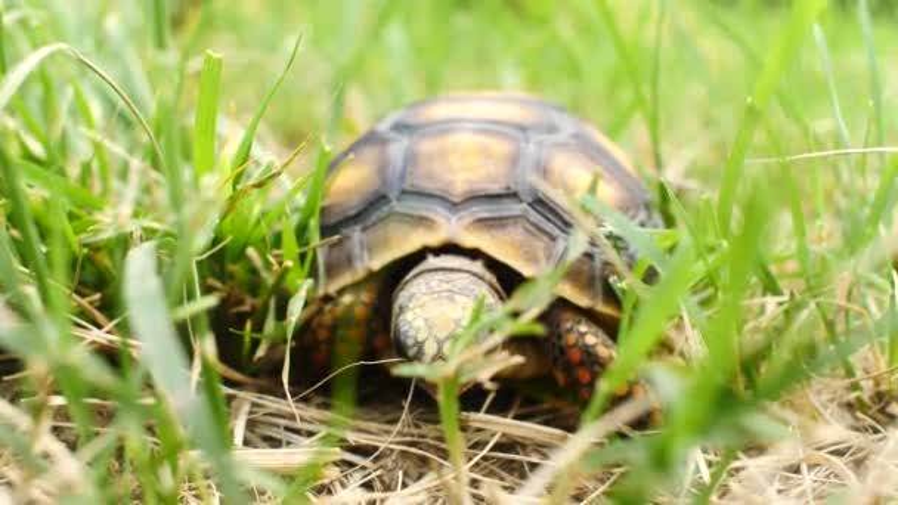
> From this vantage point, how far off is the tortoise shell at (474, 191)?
Roughly 42.8 cm from the viewpoint.
